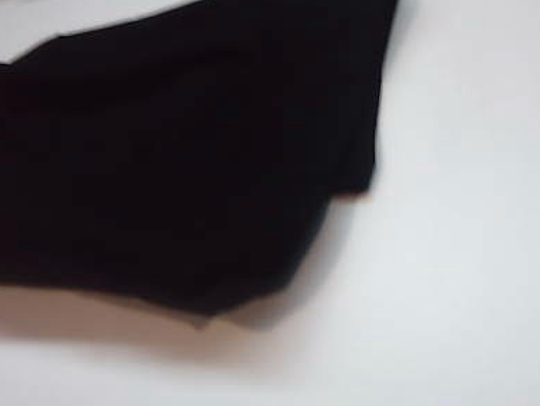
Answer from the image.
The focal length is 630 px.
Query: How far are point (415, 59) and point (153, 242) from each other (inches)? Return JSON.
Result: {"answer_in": 6.9}
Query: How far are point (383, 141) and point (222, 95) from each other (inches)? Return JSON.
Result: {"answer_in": 4.4}
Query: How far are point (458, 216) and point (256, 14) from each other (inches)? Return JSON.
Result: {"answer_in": 8.2}
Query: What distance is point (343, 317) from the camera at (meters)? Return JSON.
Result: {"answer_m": 0.263}
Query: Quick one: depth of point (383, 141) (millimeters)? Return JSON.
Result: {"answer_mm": 320}
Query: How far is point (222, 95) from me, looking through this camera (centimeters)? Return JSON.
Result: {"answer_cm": 38.1}
